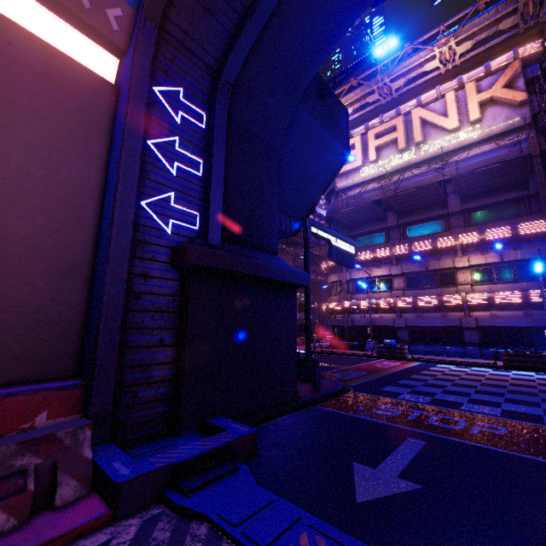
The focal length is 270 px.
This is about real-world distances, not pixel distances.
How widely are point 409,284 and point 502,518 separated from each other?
23417 millimetres

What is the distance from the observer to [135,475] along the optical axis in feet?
11.8

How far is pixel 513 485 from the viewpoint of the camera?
4.22 metres

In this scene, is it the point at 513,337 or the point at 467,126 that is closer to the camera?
the point at 513,337

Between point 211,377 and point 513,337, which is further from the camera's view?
point 513,337

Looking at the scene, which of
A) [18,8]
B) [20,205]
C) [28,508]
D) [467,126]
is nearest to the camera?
[28,508]

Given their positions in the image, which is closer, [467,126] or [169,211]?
[169,211]

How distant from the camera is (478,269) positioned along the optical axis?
21.5m

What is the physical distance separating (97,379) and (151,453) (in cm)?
159

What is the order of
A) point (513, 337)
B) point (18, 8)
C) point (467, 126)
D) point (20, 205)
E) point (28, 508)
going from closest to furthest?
point (28, 508), point (20, 205), point (18, 8), point (513, 337), point (467, 126)

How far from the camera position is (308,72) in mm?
9008

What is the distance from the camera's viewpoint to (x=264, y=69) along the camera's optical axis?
8.30 m

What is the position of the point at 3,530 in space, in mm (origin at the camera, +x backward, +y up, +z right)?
(-2977, -2804, -2935)

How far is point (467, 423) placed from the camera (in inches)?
274

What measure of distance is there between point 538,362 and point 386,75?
24.5 meters

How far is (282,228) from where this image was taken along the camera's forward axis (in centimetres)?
1444

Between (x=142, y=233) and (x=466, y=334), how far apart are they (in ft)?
79.5

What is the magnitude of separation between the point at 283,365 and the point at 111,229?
562cm

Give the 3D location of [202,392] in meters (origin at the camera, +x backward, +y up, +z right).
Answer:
(-5.91, -2.60, -1.52)

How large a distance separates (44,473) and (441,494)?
212 inches

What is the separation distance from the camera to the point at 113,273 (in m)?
5.03

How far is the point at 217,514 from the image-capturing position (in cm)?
342

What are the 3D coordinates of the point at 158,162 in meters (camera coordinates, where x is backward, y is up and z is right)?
(-6.20, 2.51, -2.61)
